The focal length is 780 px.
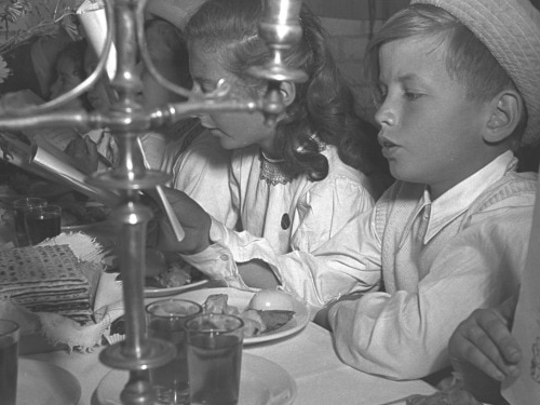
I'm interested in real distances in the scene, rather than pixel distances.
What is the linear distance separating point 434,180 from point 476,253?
253 mm

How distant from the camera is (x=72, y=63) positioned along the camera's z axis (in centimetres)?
276

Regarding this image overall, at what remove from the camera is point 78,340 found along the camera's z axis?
3.56 ft

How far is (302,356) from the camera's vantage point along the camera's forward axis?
112 cm

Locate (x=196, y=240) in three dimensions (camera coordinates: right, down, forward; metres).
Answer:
(-0.14, 0.07, 1.50)

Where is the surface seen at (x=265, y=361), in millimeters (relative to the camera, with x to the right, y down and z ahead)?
(-7, 213, 1047)

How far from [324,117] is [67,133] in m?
0.76

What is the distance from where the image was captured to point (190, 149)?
2.22m

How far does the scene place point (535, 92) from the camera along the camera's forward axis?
1369mm

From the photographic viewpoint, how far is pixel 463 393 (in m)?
0.86

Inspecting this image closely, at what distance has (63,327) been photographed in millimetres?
1081

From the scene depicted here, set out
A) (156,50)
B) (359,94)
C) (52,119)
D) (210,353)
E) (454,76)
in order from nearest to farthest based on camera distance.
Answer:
(52,119), (210,353), (454,76), (156,50), (359,94)

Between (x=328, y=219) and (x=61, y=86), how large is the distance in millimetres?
1458

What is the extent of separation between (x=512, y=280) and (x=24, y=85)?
2.51 m

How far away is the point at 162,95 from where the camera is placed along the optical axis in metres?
2.40

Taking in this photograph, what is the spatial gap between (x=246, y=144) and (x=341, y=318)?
29.0 inches

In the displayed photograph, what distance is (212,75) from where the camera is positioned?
72.1 inches

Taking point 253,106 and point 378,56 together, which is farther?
point 378,56

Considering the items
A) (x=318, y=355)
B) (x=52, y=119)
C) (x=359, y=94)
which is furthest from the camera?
(x=359, y=94)

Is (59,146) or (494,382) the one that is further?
(59,146)

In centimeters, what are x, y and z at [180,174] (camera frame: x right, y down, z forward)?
(-25, -8, 218)

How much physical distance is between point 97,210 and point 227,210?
1.24 feet

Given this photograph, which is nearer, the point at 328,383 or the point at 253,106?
the point at 253,106
